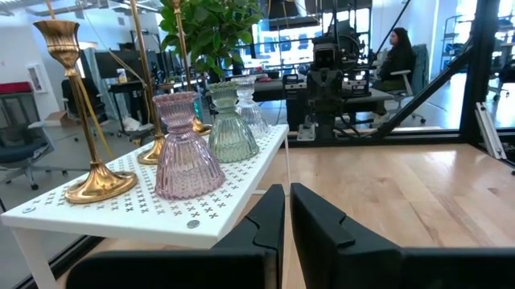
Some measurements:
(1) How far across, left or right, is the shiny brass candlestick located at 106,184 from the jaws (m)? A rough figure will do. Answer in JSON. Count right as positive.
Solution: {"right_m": -0.16}
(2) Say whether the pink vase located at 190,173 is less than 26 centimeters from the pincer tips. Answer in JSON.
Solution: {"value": true}
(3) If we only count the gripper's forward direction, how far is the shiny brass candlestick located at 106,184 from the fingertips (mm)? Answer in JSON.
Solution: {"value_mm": 128}
